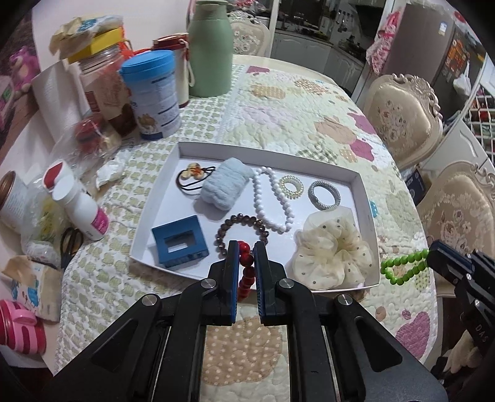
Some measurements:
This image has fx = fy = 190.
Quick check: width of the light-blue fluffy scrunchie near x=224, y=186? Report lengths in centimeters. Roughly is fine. 5 centimeters
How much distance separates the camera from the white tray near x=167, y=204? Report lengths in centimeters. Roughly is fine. 28 centimeters
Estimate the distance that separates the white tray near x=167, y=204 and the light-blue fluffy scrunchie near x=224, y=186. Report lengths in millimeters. 97 millimeters
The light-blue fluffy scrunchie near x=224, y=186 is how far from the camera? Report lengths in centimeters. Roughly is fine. 26 centimeters
